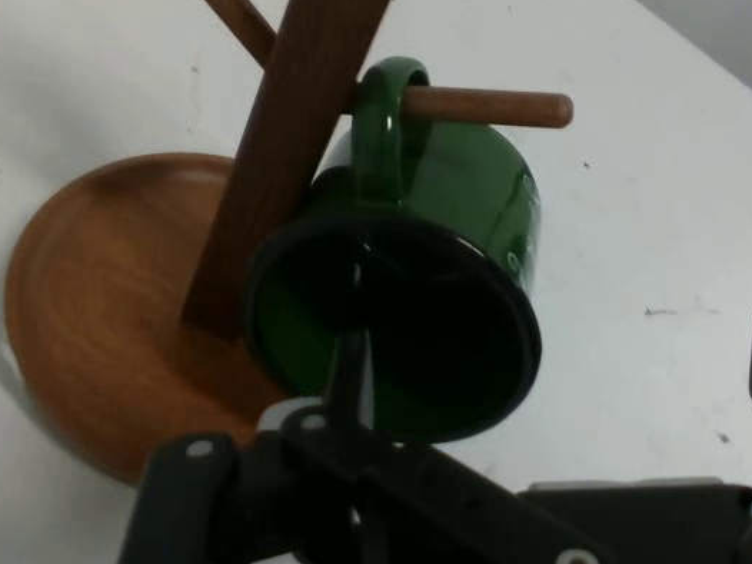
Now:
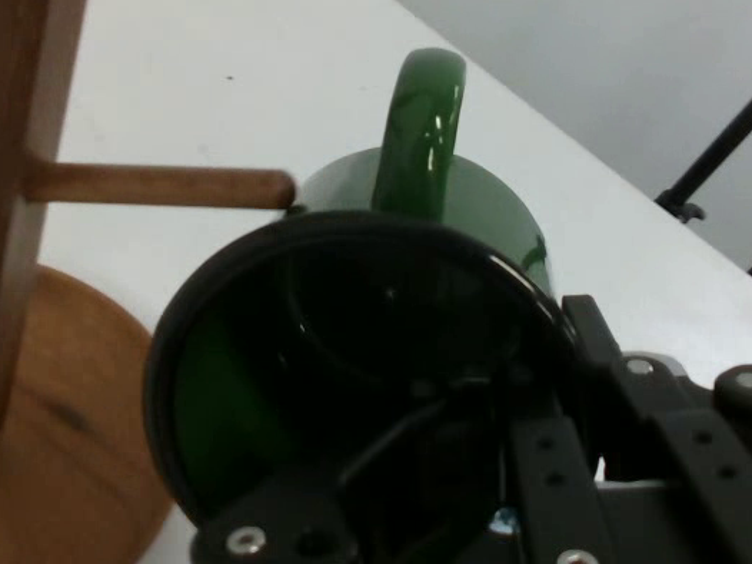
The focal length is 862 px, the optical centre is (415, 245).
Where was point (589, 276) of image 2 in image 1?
[732, 194]
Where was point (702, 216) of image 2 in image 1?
out of view
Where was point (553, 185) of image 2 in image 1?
[695, 105]
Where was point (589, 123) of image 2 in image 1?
[713, 44]
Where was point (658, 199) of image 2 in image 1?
out of view
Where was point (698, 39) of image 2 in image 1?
out of view
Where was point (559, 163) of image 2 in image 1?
[699, 84]
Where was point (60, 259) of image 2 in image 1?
hidden
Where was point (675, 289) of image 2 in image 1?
out of view
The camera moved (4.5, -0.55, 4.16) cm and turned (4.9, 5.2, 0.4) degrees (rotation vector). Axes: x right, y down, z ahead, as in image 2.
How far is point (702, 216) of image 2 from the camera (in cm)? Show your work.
Same point in image 1: out of view, so can't triangulate
Estimated depth ≈ 82.5 cm
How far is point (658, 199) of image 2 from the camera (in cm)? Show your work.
Same point in image 1: out of view, so can't triangulate
Estimated depth ≈ 76.9 cm
